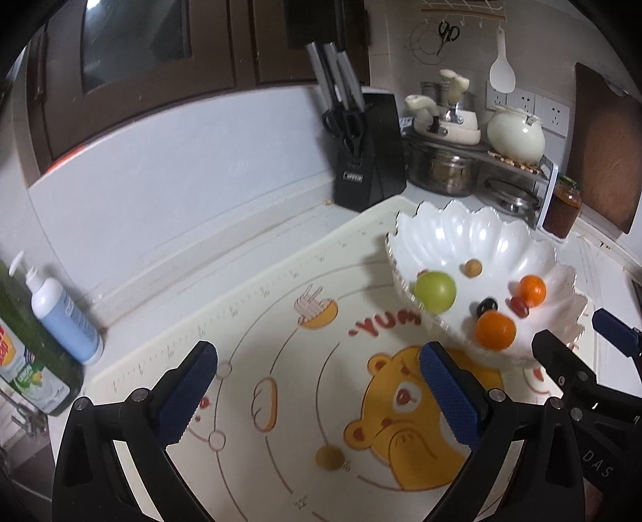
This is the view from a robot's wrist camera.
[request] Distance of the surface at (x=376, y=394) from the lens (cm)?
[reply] Roughly 20.8 cm.
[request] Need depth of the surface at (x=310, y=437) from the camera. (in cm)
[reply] I'd estimate 18.0 cm.
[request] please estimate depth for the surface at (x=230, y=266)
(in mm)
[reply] 369 mm, roughly.
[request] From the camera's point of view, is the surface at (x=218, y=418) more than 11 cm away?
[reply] yes
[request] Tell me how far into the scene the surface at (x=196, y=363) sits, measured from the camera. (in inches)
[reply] Approximately 3.4 in.
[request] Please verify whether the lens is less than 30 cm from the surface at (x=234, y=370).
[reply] yes
